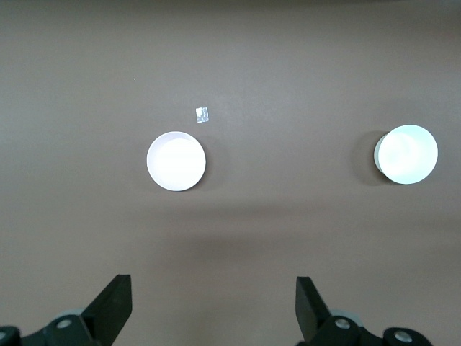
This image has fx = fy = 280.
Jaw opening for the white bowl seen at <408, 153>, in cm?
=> Something like 12.0 centimeters.
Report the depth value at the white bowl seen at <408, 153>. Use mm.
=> Somewhere near 584 millimeters.
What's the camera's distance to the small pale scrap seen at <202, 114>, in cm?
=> It's 59.3 centimeters away.
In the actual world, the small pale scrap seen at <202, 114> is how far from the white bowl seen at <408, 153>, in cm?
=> Approximately 44.3 centimeters.
